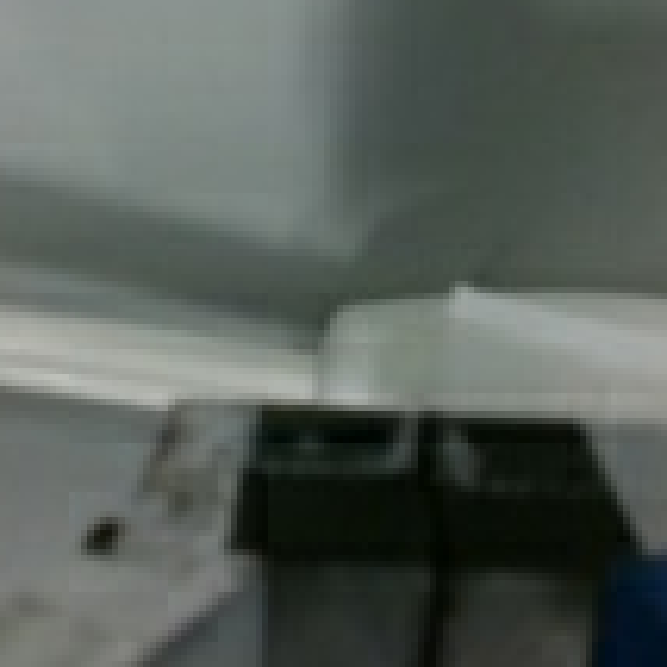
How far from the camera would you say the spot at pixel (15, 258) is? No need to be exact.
Around 8 cm

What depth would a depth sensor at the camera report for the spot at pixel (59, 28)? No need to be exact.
Around 7 cm

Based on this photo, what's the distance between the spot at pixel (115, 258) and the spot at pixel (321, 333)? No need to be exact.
Around 2 cm

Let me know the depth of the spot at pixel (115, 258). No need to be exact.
Around 8 cm

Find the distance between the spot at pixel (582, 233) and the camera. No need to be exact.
Around 8 cm

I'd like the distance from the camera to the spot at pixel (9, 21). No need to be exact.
Around 7 cm

